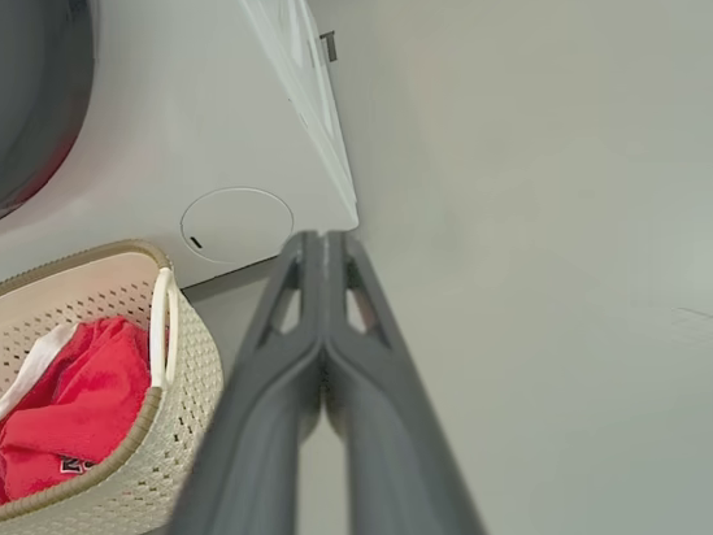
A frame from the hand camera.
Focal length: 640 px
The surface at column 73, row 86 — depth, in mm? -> about 444 millimeters
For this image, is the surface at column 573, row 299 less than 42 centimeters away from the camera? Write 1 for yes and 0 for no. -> 0
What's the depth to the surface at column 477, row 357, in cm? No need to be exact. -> about 55 centimeters
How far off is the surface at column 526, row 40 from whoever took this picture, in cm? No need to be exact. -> about 81 centimeters
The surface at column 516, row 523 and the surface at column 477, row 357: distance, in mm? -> about 140 millimeters
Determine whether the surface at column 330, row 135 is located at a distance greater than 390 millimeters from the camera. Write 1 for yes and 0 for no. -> 1
